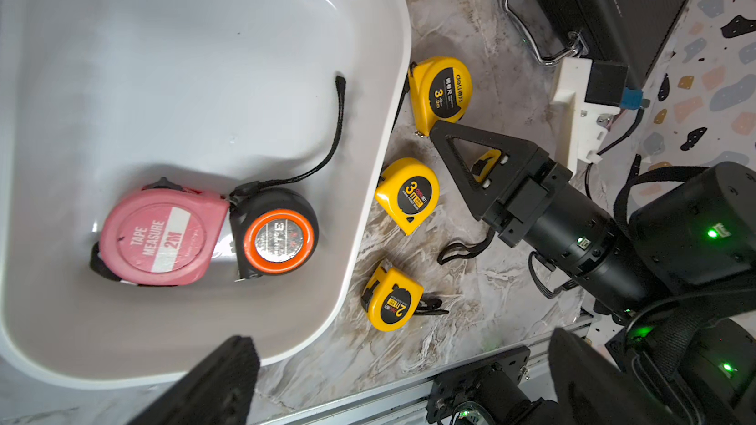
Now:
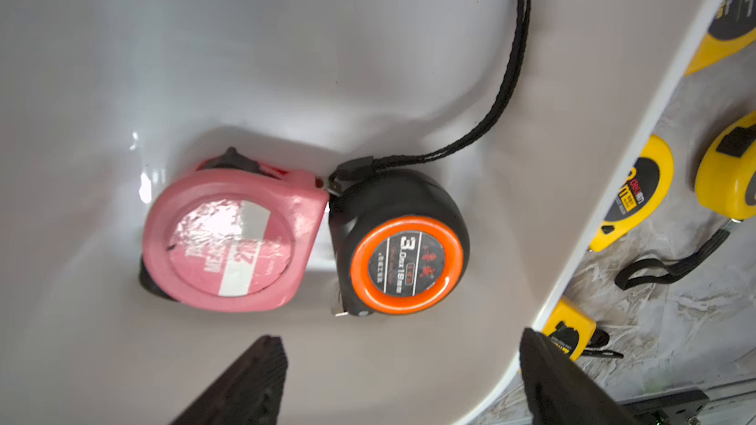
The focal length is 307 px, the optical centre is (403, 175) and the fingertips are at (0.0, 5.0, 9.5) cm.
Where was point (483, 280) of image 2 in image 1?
[331, 250]
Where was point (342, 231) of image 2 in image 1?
[237, 222]
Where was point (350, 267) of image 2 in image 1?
[243, 244]
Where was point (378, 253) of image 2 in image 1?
[261, 234]
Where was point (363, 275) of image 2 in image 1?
[252, 248]
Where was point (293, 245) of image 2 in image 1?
[205, 235]
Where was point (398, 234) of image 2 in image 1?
[272, 221]
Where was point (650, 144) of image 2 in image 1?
[418, 168]
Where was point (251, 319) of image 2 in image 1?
[173, 293]
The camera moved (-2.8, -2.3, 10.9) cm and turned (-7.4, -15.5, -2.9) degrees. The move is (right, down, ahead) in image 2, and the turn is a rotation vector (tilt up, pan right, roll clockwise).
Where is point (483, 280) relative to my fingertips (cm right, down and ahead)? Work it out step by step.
In image 1: (331, 250)
Lens distortion: small
Corrected for the turn = (331, 250) rotated by (7.4, 15.5, 2.9) degrees = (414, 206)
Disparity in y = 206 - 280 = -74 px
Pixels from centre = 206 - 175 = 31 px
Depth = (focal length * move down - pixels from centre * move ahead) / disparity = (307 * (-2.3) - 31 * 10.9) / (-74) = (-706.1 - 337.9) / (-74) = -1044 / (-74) = 14.1 cm
Right of the camera ~ 3.7 cm
Down from the camera ~ 4.5 cm
From the fingertips = (right, down, depth) - fingertips = (3.7, 4.5, 14.1) - (0.0, 5.0, 9.5) = (3.7, -0.5, 4.6) cm
Would closing now pinch that exact spot? no
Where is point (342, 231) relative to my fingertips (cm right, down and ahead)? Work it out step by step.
In image 1: (237, 222)
Lens distortion: small
Corrected for the turn = (237, 222) rotated by (7.4, 15.5, 2.9) degrees = (333, 174)
Disparity in y = 174 - 231 = -57 px
Pixels from centre = 174 - 175 = -1 px
Depth = (focal length * move down - pixels from centre * move ahead) / disparity = (307 * (-2.3) - (-1) * 10.9) / (-57) = (-706.1 - (-10.9)) / (-57) = -695.2 / (-57) = 12.2 cm
Right of the camera = (x - centre x) * depth / focal length = (342 - 403) * 12.2 / 307 = -2.4 cm
Down from the camera = (y - centre y) * depth / focal length = (231 - 175) * 12.2 / 307 = 2.2 cm
From the fingertips = (right, down, depth) - fingertips = (-2.4, 2.2, 12.2) - (0.0, 5.0, 9.5) = (-2.4, -2.8, 2.7) cm
Would closing now pinch that exact spot? no
